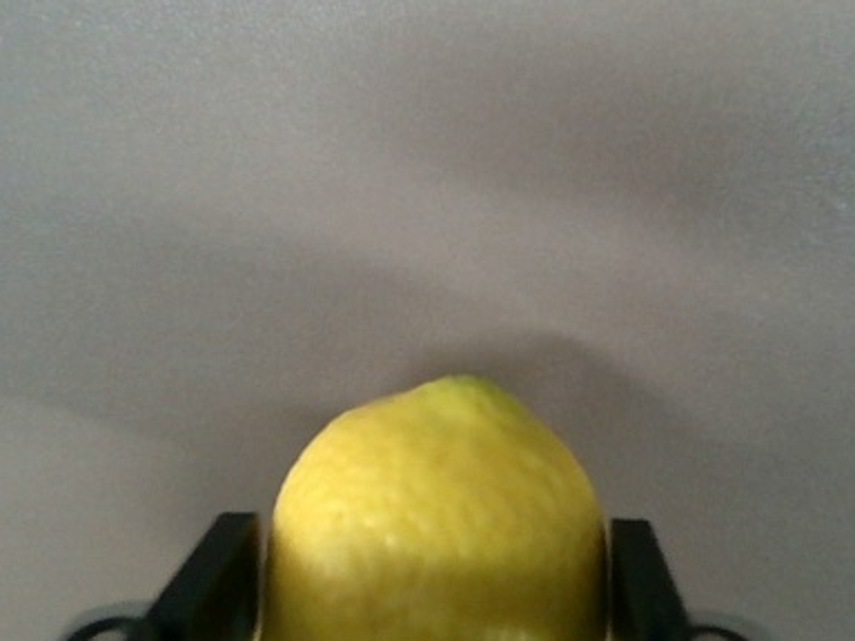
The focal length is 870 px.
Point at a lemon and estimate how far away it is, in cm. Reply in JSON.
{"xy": [433, 633], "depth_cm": 12.6}
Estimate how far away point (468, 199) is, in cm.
18.6
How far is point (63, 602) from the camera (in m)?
0.216
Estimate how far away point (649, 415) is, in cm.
19.8
